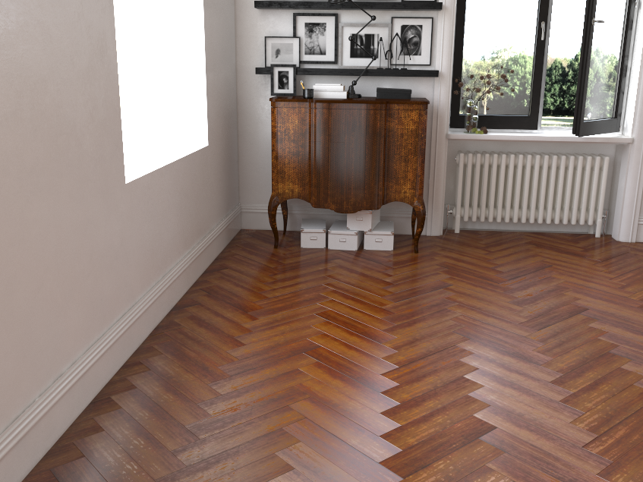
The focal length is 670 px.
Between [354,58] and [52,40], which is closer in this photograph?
[52,40]

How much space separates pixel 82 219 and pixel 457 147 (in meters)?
4.05

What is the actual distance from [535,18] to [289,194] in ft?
8.56

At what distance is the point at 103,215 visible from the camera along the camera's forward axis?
10.3 feet

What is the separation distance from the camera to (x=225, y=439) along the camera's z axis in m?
2.73

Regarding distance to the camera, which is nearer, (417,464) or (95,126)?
(417,464)

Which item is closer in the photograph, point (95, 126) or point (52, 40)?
point (52, 40)

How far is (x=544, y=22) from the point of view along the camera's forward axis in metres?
5.72

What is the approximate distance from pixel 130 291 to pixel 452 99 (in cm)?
359

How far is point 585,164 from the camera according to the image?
5.89 metres

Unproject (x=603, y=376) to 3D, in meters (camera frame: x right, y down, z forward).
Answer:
(1.40, 0.67, 3.31)

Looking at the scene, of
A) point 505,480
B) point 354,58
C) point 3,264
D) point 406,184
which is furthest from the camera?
point 354,58

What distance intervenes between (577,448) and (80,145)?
7.87 feet

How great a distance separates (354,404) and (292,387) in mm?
326

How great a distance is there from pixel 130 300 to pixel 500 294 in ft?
7.87

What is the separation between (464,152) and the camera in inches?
243

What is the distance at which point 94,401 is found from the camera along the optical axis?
302 cm

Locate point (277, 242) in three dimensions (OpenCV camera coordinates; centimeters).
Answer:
(-36, 1, 552)

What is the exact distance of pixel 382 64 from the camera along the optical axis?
18.5ft

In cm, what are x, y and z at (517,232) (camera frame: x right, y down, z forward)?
(179, -8, 614)

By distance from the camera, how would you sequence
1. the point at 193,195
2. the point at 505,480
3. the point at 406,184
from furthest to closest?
1. the point at 406,184
2. the point at 193,195
3. the point at 505,480

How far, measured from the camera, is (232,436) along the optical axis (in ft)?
9.00

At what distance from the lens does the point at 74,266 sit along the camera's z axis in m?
2.84
